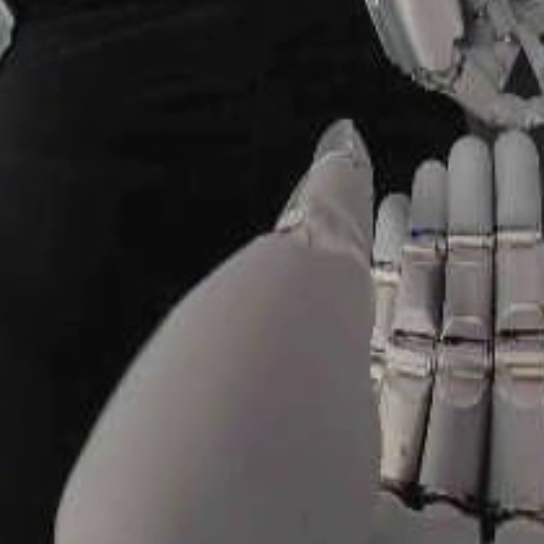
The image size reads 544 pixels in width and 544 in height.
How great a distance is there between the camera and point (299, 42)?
1.01 m

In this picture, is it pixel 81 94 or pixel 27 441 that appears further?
pixel 81 94

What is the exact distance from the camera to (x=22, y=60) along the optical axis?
4.045 ft

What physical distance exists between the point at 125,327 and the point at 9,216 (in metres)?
0.58

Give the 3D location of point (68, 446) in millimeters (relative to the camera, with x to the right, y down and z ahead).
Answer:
(-464, 314, 694)

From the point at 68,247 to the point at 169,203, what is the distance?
0.30 metres

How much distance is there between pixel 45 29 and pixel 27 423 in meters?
1.36

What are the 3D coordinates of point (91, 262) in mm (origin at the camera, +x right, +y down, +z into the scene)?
(-462, -19, 845)

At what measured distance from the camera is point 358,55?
3.171 feet

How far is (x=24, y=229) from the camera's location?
0.92 metres

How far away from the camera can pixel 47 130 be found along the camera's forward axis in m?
1.04

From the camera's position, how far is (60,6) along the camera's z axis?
1325 mm

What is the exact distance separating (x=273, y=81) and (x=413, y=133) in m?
0.41

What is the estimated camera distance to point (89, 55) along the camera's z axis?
114.4 centimetres

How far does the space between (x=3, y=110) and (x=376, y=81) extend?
1.40m

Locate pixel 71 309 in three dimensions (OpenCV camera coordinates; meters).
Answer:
(-0.505, 0.074, 0.810)

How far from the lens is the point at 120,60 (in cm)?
110.1

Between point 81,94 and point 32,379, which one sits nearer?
point 32,379

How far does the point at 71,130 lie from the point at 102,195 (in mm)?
294

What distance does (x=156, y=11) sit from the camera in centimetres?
117.4

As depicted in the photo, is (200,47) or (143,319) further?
(200,47)
